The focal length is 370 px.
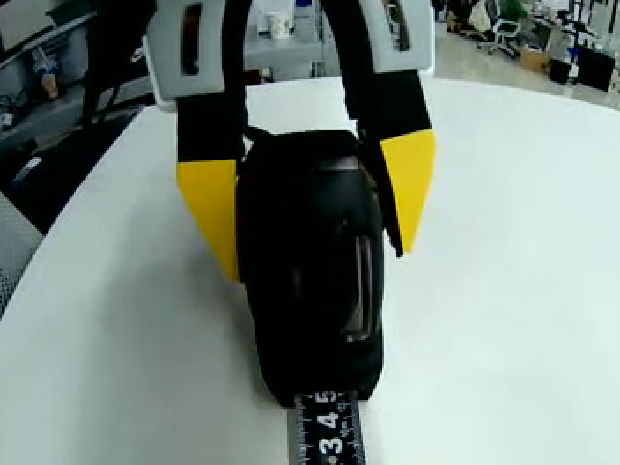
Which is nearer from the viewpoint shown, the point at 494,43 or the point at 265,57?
the point at 265,57

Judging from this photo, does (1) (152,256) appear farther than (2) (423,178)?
Yes

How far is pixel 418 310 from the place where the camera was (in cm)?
17.1

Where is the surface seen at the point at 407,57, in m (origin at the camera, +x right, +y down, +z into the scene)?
(0.033, -0.064, 0.120)

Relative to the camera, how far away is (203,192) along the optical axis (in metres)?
0.125

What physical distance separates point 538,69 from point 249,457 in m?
4.639

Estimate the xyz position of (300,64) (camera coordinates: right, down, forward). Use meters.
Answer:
(-0.028, -0.448, 0.919)

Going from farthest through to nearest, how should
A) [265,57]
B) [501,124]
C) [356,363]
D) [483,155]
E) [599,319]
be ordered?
[265,57] → [501,124] → [483,155] → [599,319] → [356,363]

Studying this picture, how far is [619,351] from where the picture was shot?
14.0cm

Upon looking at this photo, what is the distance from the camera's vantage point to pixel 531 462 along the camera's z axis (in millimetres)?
107

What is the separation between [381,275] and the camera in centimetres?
11.8

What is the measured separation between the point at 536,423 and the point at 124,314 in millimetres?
208

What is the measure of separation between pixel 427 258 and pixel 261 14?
1.045 meters

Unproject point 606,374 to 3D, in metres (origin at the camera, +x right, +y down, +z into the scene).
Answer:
(0.147, 0.062, 0.131)

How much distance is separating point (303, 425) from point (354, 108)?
11.5 centimetres

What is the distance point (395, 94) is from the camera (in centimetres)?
12.4

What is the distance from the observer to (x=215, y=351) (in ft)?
0.523

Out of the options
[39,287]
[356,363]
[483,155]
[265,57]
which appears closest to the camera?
[356,363]

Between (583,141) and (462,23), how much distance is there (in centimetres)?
511.0

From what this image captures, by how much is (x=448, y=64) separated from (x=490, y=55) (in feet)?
3.435

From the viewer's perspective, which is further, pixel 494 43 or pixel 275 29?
pixel 494 43

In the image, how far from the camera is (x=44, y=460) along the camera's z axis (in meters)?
0.115

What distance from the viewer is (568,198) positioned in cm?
24.8
